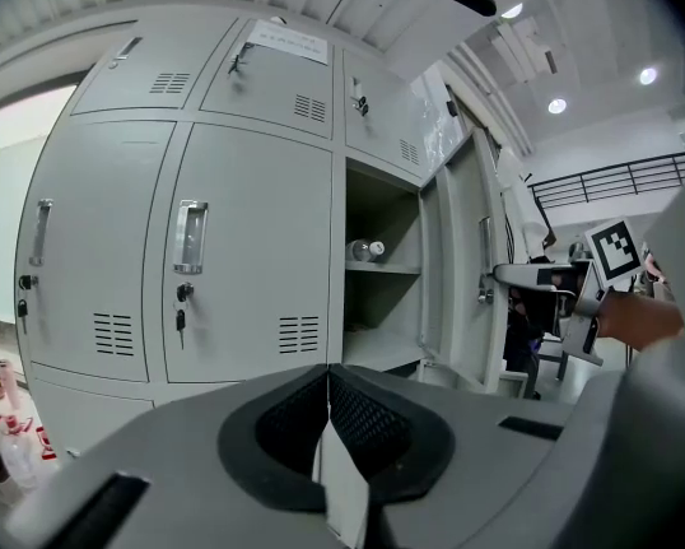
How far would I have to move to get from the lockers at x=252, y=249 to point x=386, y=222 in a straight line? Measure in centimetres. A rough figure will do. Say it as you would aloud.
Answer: fifty centimetres
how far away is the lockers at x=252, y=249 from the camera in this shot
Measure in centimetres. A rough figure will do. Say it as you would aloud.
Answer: twenty-seven centimetres
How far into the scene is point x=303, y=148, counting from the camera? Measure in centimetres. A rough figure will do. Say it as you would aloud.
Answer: thirty-two centimetres
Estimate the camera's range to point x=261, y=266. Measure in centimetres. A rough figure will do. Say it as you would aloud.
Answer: twenty-eight centimetres
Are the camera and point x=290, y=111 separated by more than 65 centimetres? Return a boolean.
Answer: false
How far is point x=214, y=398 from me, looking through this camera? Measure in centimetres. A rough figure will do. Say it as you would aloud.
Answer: six centimetres
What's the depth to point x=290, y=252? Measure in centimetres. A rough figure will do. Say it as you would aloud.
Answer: thirty centimetres
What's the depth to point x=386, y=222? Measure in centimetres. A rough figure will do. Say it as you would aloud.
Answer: sixty-five centimetres
